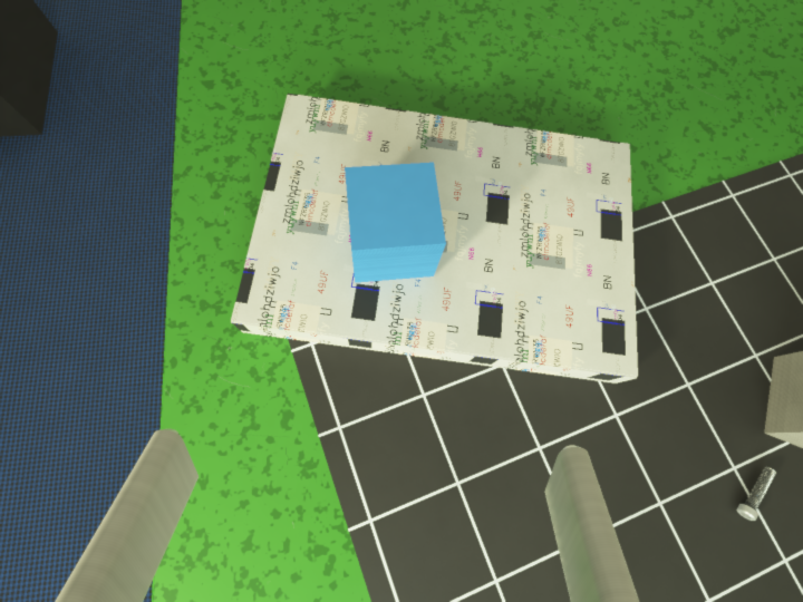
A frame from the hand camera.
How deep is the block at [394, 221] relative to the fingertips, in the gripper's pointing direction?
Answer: Roughly 131 millimetres.
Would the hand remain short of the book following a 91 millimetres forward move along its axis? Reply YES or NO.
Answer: YES.
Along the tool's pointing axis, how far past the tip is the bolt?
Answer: Roughly 78 millimetres.
